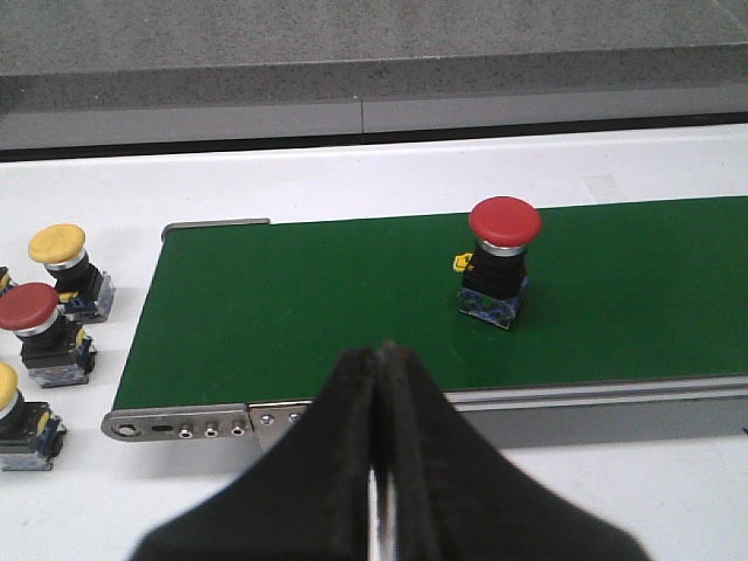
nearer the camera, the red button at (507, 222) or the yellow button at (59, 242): the red button
